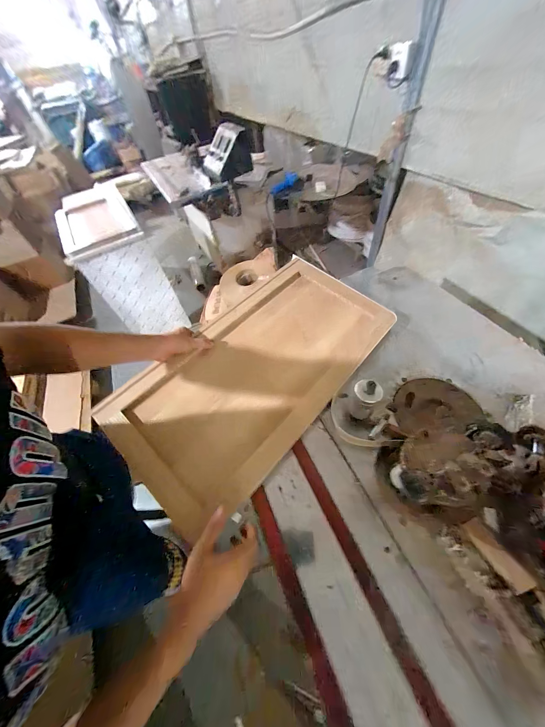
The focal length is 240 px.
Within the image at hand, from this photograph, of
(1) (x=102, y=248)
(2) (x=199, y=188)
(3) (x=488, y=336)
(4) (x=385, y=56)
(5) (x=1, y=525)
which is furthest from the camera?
(2) (x=199, y=188)

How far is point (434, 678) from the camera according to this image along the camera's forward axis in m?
0.330

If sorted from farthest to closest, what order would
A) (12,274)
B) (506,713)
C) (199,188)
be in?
(12,274) > (199,188) > (506,713)

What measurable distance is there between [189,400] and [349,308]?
1.706ft

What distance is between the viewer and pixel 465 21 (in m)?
0.813

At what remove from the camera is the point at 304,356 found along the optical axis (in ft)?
2.174

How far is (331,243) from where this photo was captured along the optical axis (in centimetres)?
240.4

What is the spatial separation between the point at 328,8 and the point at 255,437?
205.2cm

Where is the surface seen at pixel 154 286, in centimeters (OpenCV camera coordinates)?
(-77.8, -50.9, 158.8)

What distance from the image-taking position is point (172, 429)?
54.7 cm

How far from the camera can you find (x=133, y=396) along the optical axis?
57.4cm

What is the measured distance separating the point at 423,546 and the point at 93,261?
1.775m

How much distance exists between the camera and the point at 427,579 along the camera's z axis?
404mm

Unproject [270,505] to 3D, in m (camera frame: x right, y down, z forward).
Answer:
(-0.004, 0.285, 0.484)

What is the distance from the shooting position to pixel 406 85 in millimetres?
1024

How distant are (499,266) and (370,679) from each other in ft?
4.494

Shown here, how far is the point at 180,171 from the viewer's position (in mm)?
1797

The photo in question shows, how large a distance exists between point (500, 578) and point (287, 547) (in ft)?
1.104

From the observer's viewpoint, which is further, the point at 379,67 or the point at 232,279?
the point at 232,279

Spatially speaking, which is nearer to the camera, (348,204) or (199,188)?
(199,188)

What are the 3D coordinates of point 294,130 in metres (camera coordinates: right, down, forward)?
(0.163, -1.719, 1.785)

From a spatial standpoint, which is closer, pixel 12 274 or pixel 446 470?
pixel 446 470

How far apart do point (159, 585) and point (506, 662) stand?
54.3 centimetres
